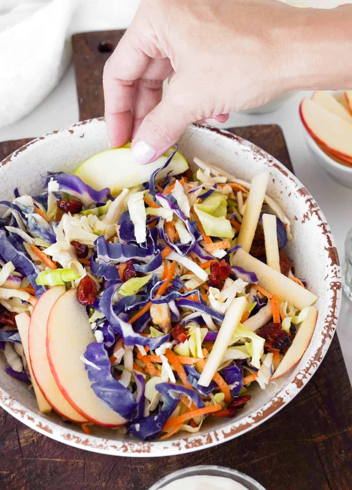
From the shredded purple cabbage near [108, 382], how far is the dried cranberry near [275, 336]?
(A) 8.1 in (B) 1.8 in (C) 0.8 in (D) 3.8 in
D
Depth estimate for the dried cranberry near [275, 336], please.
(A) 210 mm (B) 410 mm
B
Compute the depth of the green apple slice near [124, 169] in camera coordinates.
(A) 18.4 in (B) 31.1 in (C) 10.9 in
A
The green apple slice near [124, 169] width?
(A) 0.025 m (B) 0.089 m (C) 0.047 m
A
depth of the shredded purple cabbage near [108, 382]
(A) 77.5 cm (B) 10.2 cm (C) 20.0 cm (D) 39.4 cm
D
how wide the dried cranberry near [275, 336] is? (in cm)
1.3 cm
